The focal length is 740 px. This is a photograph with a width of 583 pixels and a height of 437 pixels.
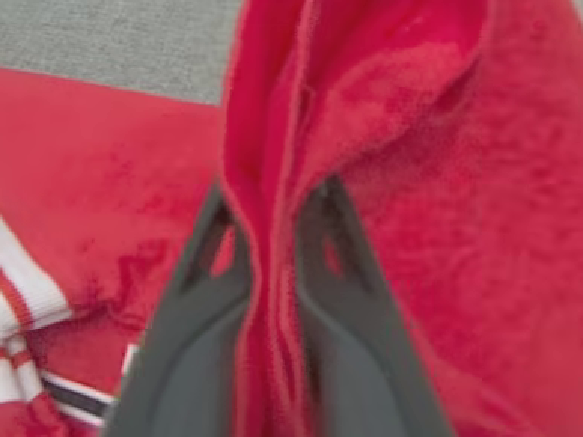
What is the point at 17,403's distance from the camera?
192mm

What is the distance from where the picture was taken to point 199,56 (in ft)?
0.806

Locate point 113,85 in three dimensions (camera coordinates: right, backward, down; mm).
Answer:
(-60, -245, -45)

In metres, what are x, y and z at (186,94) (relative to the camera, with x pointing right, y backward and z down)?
(-0.035, -0.239, -0.041)

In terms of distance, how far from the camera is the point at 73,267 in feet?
0.651

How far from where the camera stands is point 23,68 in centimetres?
25.5

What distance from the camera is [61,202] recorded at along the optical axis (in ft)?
0.695

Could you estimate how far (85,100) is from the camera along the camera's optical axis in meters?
0.233

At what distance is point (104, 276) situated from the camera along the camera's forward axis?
199 mm

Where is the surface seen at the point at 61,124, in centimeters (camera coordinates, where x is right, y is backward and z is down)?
(-7.2, -22.8, -3.0)

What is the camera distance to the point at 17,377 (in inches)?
7.68

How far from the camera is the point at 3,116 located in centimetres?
23.0
